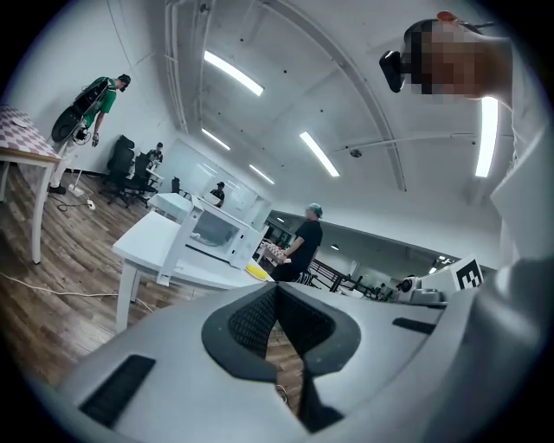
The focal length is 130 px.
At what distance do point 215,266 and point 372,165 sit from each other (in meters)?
3.675

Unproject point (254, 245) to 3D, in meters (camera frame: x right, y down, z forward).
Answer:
(-0.128, 0.149, 0.745)

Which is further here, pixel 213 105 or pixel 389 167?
pixel 213 105

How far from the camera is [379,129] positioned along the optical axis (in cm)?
161.7

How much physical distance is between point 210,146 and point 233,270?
594.9 centimetres

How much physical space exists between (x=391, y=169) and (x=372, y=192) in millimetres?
922

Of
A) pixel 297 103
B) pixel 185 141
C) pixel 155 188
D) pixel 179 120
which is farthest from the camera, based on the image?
pixel 185 141

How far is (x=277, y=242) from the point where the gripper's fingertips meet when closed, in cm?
587.3

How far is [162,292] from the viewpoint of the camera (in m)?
0.944

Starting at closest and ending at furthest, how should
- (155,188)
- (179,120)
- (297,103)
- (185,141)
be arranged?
(297,103) < (155,188) < (179,120) < (185,141)

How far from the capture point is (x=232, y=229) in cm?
81.7

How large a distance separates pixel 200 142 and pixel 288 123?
3927 millimetres

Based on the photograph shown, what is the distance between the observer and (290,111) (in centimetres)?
260.4

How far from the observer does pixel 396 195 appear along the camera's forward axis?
2492 mm

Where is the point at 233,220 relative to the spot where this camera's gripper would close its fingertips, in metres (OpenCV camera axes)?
(-0.242, -0.051, 0.585)

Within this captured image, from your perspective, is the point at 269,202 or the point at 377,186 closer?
the point at 377,186

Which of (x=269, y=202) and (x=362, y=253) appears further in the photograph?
(x=269, y=202)

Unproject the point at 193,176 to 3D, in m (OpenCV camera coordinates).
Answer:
(-3.335, -1.730, 4.643)

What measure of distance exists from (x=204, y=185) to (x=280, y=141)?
3422 mm

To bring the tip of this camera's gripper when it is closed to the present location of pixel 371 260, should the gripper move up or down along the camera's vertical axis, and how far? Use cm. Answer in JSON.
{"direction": "down", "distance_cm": 154.6}

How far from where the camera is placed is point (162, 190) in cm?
404.5

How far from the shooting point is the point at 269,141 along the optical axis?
418.1cm

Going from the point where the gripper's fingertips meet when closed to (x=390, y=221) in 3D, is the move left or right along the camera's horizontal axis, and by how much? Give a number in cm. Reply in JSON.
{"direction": "right", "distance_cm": 264.2}

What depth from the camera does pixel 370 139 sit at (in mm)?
2085

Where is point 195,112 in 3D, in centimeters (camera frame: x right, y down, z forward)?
(-299.6, -396.8, 358.0)

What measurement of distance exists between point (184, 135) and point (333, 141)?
5.588 metres

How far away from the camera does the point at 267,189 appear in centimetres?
626.7
